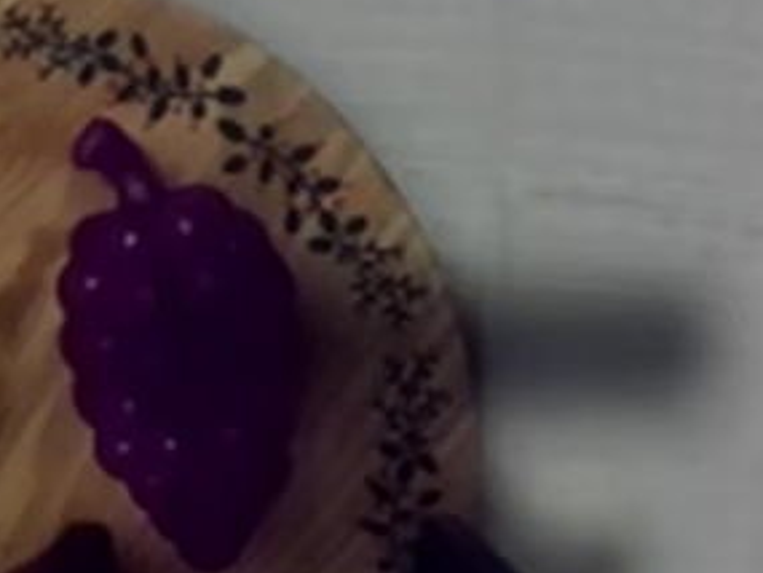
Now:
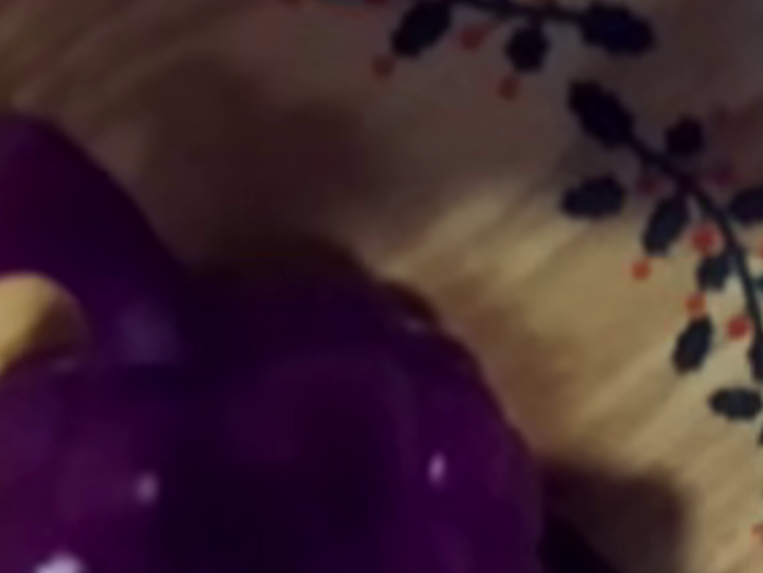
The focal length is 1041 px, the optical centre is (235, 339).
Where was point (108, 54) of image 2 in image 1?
[49, 138]
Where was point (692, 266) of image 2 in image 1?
[282, 185]
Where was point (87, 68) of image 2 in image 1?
[42, 144]
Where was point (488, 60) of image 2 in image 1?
[184, 116]
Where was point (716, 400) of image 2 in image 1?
[311, 244]
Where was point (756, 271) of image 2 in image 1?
[311, 183]
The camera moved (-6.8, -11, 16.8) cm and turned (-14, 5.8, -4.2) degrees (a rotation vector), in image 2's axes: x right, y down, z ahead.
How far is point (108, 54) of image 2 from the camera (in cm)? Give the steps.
Match in image 1: (49, 138)
Lens distortion: too large to triangulate
Depth by eye ≈ 12.3 cm
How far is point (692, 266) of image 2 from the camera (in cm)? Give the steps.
Match in image 1: (282, 185)
Lens distortion: too large to triangulate
Depth by eye ≈ 12.1 cm
